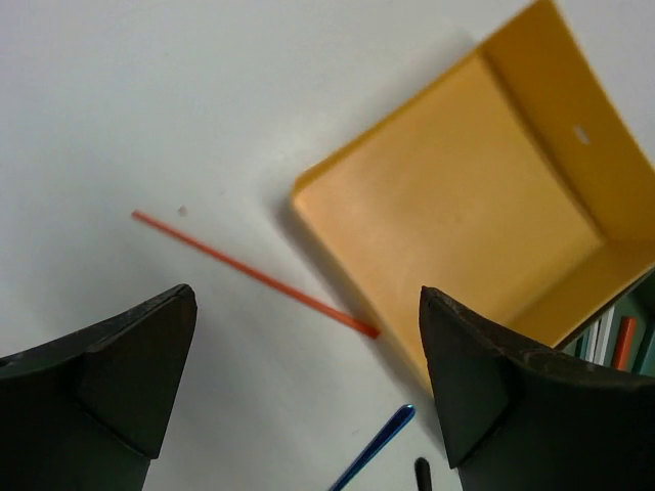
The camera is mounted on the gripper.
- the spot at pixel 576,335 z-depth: 10.0 in.
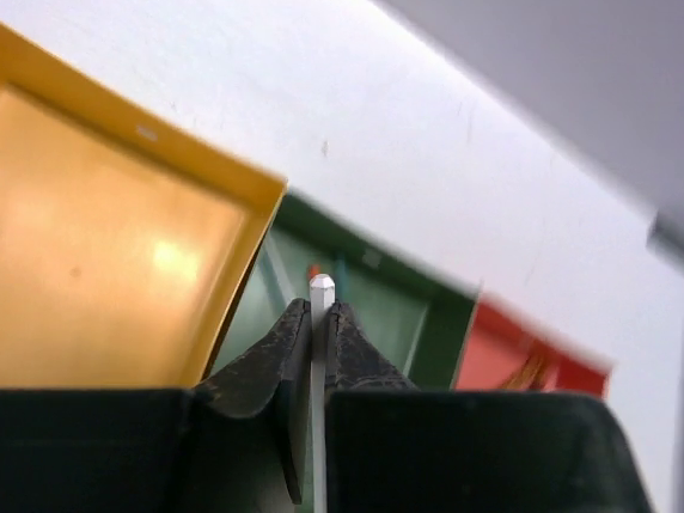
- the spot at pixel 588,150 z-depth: 22.5 in.
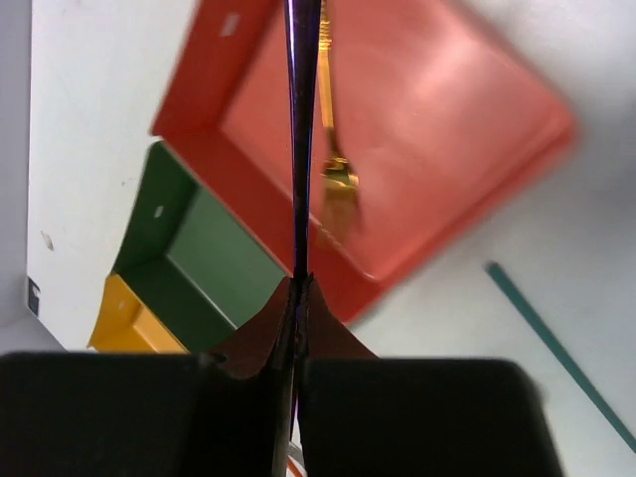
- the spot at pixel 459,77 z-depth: 8.7 in.
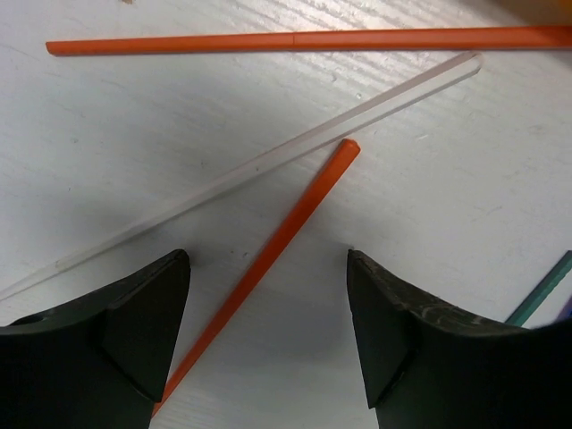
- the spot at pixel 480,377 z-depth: 2.1 in.
